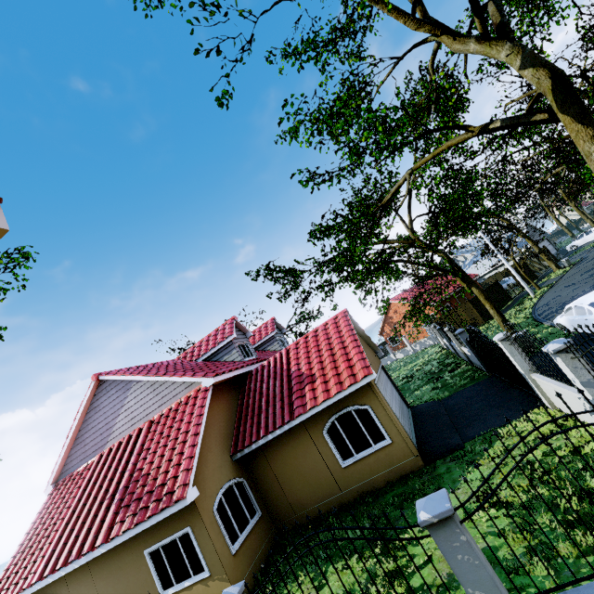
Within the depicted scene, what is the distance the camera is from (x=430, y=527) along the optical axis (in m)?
3.51

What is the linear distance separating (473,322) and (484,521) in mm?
25369

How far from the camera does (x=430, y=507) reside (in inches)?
141

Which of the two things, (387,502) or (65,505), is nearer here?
(387,502)

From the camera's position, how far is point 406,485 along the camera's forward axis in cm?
923

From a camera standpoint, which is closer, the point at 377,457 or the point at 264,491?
the point at 377,457

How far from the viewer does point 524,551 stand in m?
5.13

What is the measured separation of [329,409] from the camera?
1073cm

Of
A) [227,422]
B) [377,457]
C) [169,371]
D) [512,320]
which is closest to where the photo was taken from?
[377,457]

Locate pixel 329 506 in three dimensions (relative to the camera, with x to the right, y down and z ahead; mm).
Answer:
(1132, 7399, 10500)

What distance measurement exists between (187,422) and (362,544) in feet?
22.6

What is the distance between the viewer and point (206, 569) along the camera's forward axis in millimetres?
8617

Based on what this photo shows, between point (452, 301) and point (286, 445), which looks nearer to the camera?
point (286, 445)

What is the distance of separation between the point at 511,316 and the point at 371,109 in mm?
24098

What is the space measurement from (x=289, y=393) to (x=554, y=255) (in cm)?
4682

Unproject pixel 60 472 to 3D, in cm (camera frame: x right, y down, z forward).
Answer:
(-1170, 871, 1471)

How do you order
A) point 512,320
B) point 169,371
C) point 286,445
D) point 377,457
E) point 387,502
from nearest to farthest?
point 387,502 < point 377,457 < point 286,445 < point 169,371 < point 512,320

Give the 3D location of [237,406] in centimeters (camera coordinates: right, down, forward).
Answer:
(-270, 496, 1338)

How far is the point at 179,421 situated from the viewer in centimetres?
1145

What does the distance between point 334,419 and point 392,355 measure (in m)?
29.3

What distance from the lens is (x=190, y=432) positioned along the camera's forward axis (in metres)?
10.4

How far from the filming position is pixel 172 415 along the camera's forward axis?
12.1m

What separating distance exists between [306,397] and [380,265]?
10903mm
